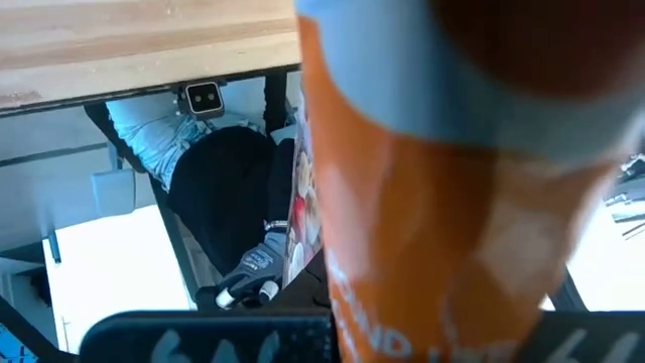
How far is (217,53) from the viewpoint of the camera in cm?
43.9

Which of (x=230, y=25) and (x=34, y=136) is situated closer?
(x=230, y=25)

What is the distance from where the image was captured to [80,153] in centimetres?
183.7

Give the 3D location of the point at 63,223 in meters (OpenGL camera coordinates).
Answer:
(-2.115, -0.314, -2.614)

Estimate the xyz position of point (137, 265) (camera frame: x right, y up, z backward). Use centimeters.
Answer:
(-138.0, -59.6, -238.1)

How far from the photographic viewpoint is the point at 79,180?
2.107 meters

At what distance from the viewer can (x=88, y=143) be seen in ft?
5.872

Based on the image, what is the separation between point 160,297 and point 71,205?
0.973 meters

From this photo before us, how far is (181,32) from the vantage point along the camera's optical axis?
382 millimetres

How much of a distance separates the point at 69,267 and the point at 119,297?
1.523 ft

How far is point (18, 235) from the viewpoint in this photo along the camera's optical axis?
8.303ft

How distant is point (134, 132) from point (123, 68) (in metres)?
0.440

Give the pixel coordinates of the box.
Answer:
[455, 202]

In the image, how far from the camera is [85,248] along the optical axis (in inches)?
95.26

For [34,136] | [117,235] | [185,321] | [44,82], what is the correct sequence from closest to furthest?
[185,321] < [44,82] < [34,136] < [117,235]

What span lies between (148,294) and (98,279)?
40.2 cm

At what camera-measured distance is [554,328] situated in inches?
1.40

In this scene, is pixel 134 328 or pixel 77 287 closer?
pixel 134 328
